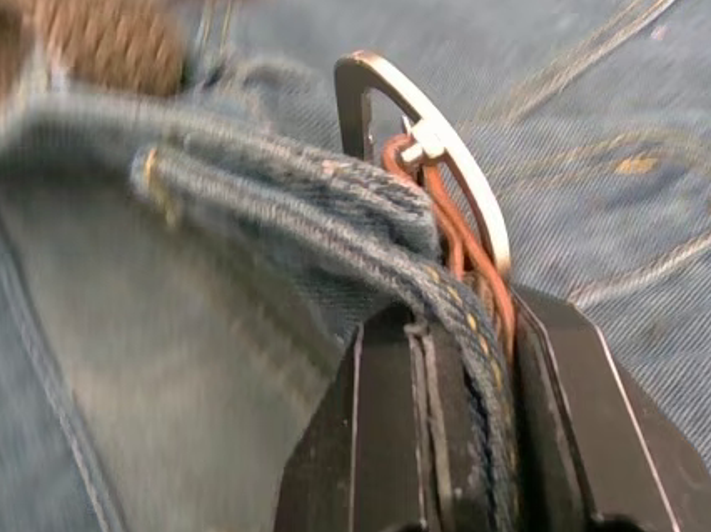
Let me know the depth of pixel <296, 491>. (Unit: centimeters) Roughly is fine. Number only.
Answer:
6
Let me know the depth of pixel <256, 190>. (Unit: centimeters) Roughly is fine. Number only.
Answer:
10
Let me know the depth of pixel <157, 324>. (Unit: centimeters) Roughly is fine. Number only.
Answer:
16
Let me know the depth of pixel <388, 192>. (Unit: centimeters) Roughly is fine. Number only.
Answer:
9
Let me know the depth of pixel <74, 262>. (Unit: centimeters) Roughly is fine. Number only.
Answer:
18
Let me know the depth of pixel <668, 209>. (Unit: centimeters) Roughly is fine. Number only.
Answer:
17
